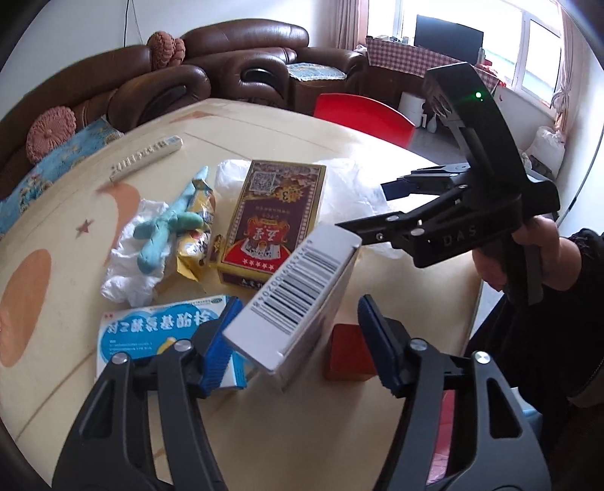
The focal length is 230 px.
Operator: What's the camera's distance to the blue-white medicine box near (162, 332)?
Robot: 12 centimeters
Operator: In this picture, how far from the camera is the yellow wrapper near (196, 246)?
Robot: 16 centimeters
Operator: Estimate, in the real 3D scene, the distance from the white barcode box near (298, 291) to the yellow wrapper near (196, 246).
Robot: 12 centimeters
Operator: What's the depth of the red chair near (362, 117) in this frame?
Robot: 52 centimeters
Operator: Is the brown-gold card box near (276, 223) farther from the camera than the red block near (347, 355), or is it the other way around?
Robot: the brown-gold card box
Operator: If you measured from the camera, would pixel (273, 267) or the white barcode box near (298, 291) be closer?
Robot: the white barcode box near (298, 291)
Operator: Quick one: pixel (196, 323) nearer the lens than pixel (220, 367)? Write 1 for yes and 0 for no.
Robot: 0
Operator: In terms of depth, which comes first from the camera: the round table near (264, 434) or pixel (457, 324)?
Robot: the round table near (264, 434)
